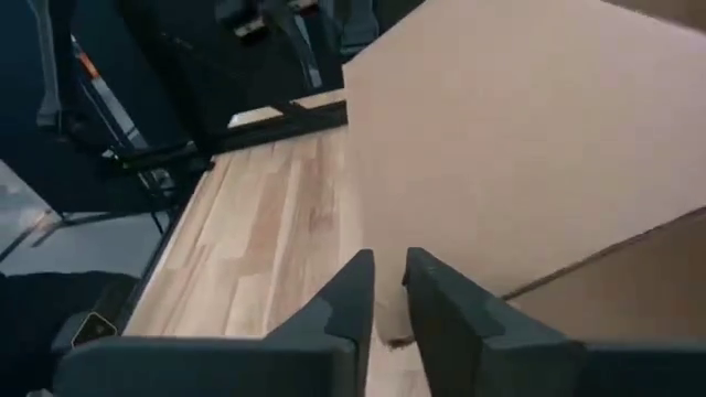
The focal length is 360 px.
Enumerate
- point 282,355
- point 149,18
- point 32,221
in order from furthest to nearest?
1. point 32,221
2. point 149,18
3. point 282,355

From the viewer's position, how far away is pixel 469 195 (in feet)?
0.41

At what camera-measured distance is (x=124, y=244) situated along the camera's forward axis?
1966 millimetres

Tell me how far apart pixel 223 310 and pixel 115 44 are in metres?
1.60

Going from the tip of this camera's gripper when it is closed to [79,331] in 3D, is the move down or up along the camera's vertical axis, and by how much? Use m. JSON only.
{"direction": "down", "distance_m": 0.122}

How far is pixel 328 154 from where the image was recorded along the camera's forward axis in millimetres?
649

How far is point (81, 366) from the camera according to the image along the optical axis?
34mm

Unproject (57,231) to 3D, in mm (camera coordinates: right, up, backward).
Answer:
(-1873, -190, -2222)

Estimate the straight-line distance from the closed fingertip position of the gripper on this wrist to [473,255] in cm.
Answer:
2.7

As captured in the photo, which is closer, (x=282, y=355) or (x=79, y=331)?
(x=282, y=355)

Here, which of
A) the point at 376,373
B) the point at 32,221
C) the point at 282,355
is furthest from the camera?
the point at 32,221

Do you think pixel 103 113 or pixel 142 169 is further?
pixel 103 113

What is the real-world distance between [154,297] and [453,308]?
49.9 centimetres

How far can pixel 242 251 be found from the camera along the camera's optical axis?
49.8 centimetres

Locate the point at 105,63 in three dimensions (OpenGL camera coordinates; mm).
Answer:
(-1108, 609, -1564)

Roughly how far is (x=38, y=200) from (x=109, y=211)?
876mm

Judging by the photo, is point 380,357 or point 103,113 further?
point 103,113

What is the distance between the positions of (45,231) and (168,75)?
7.650 feet

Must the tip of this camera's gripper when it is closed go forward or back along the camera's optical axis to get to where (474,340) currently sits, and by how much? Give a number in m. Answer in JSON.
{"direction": "back", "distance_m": 0.050}

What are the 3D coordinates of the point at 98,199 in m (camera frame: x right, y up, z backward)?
(-1.583, 0.011, -2.181)

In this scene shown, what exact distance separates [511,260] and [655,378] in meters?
0.07

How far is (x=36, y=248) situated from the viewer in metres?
2.12

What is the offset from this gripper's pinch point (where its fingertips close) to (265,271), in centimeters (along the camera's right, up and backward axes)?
(-12.6, -7.3, -34.9)

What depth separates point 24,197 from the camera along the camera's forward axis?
105.84 inches

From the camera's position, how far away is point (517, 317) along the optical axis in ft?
0.21

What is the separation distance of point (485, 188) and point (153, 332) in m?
0.44

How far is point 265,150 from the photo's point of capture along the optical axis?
28.22 inches
